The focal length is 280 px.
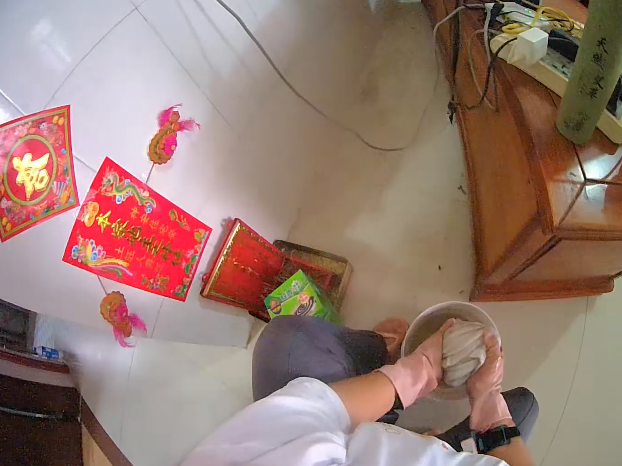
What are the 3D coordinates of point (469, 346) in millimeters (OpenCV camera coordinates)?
(259, 191, 379)

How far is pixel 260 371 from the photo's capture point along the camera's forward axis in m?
0.358

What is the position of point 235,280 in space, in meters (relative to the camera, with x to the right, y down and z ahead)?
(-0.197, 0.123, 0.699)

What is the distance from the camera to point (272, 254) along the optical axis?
803mm

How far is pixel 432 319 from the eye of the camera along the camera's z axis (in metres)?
0.500

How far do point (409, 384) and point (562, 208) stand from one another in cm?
32.6

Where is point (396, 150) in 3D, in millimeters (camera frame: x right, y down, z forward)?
(276, -272, 851)

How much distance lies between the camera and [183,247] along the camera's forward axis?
556 mm

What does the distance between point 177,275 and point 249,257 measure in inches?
8.60

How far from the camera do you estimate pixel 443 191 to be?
814 millimetres

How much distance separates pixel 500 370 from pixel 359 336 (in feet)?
0.981

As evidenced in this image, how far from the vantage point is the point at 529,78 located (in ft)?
0.893

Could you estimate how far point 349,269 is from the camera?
30.39 inches

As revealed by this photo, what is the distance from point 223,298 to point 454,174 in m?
0.800

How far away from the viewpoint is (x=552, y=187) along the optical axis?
213 mm

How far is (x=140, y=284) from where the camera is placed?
0.465 m

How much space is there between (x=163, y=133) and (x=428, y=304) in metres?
0.752
